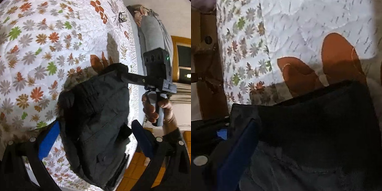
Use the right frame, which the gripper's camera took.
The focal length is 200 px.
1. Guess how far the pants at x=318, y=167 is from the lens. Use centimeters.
11.2 centimeters, roughly.
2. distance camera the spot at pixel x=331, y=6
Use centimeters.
Roughly 11.7 centimeters.
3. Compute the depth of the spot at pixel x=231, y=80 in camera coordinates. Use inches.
Roughly 9.3 inches from the viewpoint.
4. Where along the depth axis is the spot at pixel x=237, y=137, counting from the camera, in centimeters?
Estimated at 10.2 centimeters.
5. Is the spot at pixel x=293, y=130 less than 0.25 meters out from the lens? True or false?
true
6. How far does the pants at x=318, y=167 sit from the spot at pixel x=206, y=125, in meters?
Straight line: 0.196 meters.
